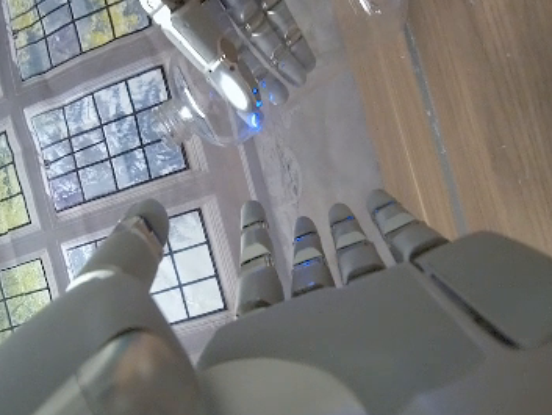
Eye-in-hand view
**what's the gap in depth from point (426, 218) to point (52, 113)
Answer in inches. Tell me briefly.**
Something like 7.6 in.

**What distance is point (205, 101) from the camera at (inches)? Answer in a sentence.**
It's 8.2 in away.

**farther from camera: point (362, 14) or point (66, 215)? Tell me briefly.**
Point (66, 215), I'd say.

